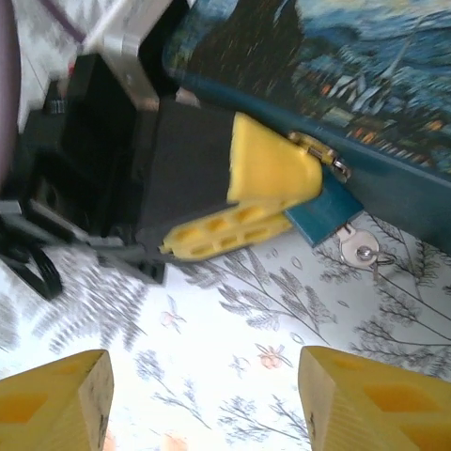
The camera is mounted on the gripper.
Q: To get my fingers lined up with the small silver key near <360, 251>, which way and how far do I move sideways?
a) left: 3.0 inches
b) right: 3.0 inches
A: b)
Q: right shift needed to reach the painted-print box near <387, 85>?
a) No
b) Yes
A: b)
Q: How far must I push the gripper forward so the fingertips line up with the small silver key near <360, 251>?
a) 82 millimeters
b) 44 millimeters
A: a)
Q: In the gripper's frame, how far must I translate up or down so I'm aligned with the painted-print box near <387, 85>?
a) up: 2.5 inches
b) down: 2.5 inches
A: a)
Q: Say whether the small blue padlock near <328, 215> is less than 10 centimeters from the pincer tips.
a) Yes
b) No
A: a)
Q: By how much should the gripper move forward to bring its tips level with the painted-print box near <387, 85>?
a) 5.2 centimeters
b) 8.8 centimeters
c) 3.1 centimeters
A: a)
